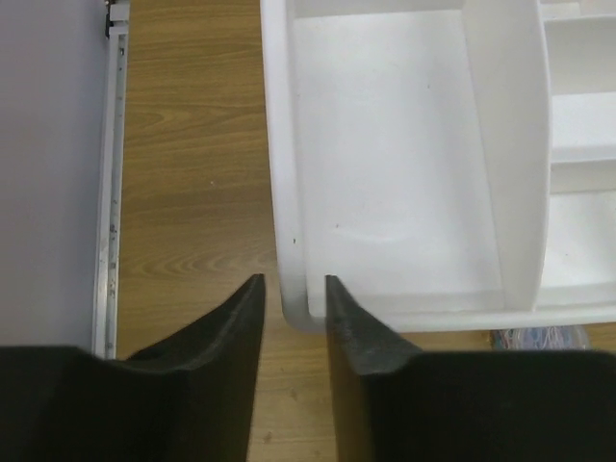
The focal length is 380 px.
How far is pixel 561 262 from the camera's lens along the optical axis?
17.3cm

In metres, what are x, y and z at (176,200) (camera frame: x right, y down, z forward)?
(-0.139, -0.036, 0.390)

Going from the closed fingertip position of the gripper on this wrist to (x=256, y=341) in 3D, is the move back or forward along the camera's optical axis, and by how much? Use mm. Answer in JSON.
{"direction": "back", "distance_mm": 27}

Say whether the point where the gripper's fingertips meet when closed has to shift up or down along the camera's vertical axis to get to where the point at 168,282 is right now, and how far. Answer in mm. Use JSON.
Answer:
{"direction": "down", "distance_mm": 28}

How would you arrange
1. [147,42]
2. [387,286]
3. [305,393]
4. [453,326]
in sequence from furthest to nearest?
1. [147,42]
2. [305,393]
3. [387,286]
4. [453,326]

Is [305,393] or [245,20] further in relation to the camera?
[245,20]

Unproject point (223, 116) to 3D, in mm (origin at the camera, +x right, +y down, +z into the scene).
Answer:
(-94, -128, 405)

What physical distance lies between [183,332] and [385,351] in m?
0.048

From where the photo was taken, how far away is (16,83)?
32.5 cm

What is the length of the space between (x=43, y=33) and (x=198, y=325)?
41.6cm

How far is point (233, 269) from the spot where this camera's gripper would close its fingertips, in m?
0.240

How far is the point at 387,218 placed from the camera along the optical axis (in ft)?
0.608

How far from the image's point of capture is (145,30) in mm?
424

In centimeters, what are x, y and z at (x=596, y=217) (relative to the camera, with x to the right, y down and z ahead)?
(13.6, -0.9, 17.7)

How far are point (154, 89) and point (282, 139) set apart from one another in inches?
13.41

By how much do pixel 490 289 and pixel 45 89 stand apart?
0.420 metres

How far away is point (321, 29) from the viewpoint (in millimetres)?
198

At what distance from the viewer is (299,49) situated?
19.4cm

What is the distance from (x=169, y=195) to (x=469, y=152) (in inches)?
11.94

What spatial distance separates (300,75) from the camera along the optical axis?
19.2 centimetres

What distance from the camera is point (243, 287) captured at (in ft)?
0.426

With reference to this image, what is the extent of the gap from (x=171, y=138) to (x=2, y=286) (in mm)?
203

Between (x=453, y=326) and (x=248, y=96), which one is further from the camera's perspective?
(x=248, y=96)

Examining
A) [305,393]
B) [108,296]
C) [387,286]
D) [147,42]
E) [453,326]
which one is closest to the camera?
[453,326]

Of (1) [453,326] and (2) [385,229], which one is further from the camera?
(2) [385,229]

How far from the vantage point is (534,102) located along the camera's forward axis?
146 millimetres

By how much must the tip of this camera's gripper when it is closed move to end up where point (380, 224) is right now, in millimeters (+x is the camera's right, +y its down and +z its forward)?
(41, -24, 35)
